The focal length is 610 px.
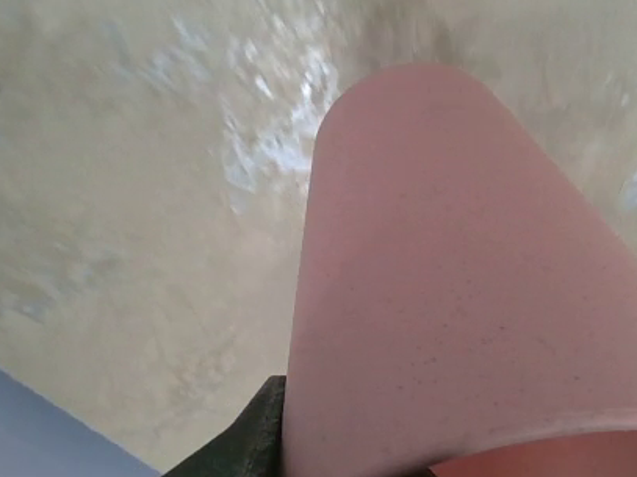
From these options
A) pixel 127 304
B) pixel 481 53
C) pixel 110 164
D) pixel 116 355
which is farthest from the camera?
pixel 116 355

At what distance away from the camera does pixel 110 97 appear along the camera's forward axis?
25.9 centimetres

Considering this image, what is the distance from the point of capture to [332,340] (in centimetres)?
9.8

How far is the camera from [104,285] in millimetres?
313

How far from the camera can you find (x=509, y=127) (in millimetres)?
145

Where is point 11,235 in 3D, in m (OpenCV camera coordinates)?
(-0.149, -0.001, 0.303)

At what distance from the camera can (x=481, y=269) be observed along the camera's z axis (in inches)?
3.66

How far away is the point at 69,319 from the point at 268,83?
174mm

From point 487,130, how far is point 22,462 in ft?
1.158

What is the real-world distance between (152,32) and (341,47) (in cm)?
7.3

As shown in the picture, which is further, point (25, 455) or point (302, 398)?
point (25, 455)

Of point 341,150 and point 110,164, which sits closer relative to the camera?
point 341,150

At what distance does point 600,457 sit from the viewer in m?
0.125

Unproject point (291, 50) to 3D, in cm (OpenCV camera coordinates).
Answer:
(-1.0, -7.1, 23.9)

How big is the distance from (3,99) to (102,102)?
4.3 centimetres

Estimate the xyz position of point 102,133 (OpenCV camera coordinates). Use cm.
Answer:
(-9.2, -4.4, 26.8)

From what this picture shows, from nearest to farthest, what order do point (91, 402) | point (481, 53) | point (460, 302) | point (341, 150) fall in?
point (460, 302) → point (341, 150) → point (481, 53) → point (91, 402)

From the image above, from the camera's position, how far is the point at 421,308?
9.0 cm

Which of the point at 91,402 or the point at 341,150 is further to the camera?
the point at 91,402

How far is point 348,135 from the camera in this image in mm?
157

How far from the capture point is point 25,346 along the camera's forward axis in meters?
0.344

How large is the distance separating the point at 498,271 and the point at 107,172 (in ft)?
0.736

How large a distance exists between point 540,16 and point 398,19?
0.051m
